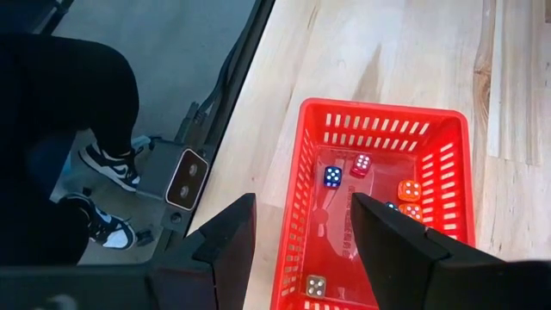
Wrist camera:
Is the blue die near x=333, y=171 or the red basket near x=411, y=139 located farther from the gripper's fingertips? The red basket.
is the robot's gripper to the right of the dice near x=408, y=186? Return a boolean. False
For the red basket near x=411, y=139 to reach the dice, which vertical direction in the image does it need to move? Down.
